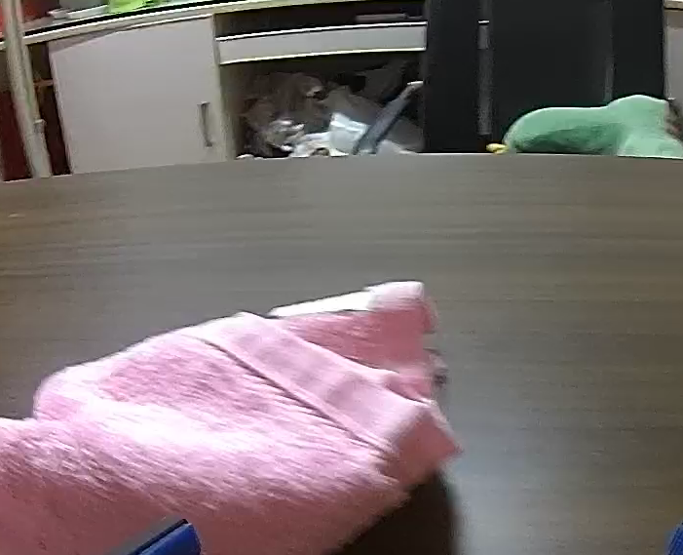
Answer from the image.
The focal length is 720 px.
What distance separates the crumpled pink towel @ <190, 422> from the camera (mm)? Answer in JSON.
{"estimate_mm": 216}
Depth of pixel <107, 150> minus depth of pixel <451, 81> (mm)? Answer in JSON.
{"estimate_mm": 361}
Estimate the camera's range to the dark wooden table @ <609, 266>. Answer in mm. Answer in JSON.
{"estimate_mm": 391}
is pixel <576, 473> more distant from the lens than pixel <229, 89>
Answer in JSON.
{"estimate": false}
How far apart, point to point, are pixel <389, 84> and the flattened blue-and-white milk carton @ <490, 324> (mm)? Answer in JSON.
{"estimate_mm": null}
